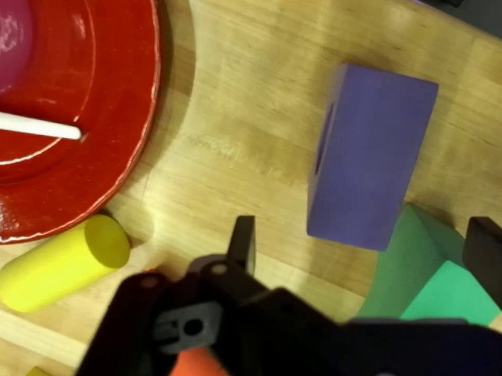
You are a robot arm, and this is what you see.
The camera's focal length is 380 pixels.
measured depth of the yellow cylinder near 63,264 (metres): 0.23
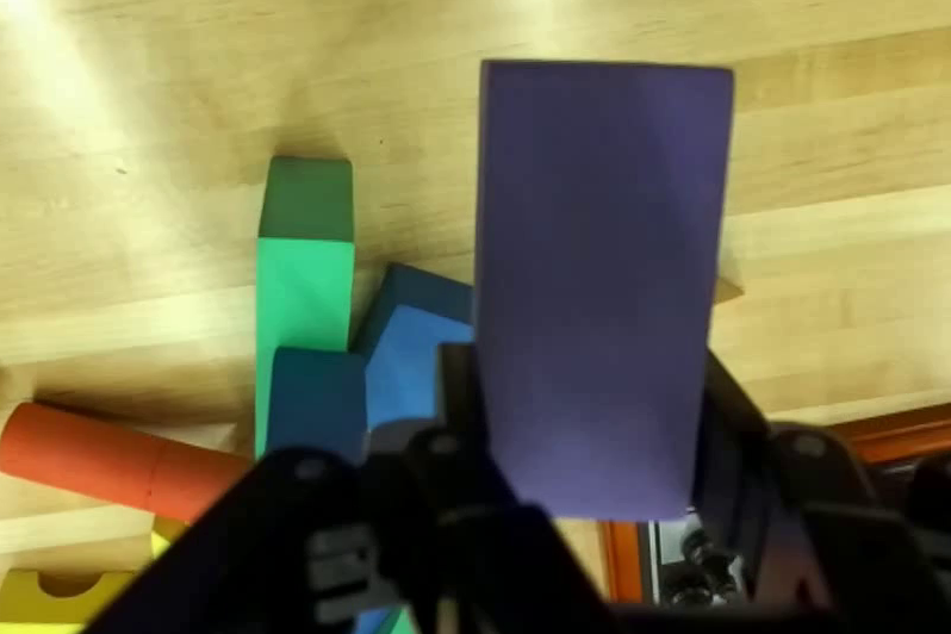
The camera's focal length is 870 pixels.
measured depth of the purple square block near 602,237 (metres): 0.14
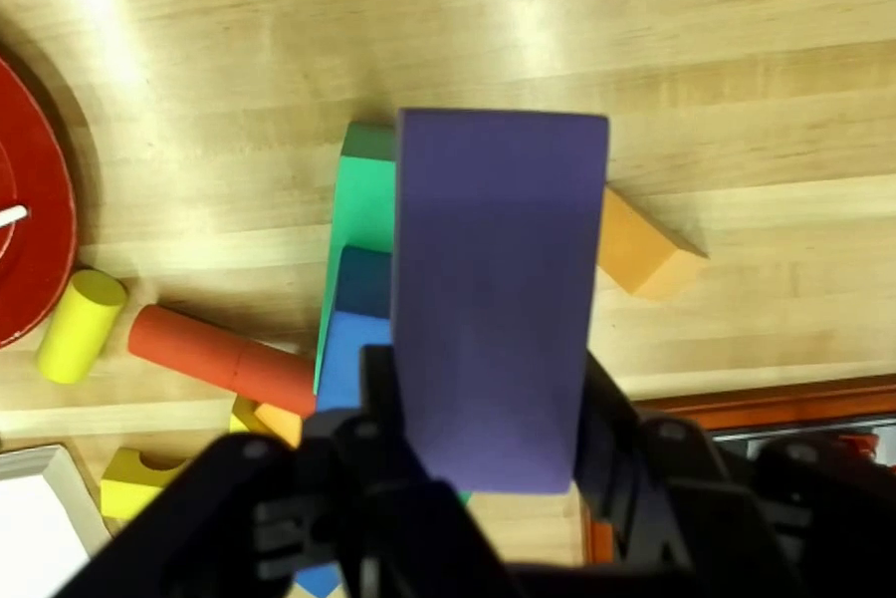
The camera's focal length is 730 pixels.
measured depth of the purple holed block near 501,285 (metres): 0.14
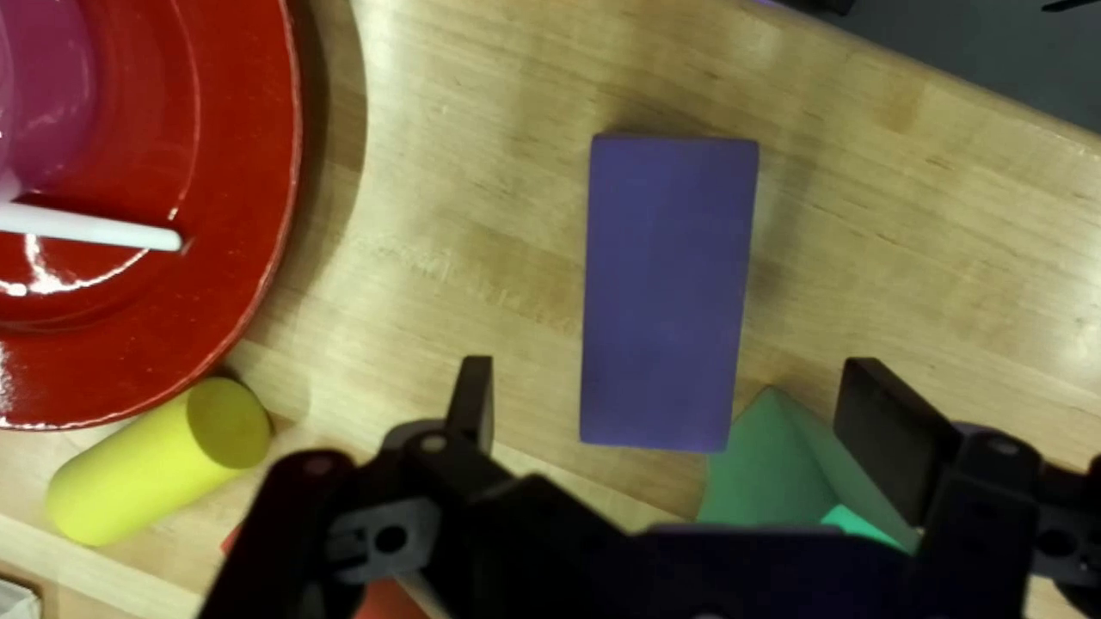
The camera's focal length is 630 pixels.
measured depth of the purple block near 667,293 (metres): 0.15
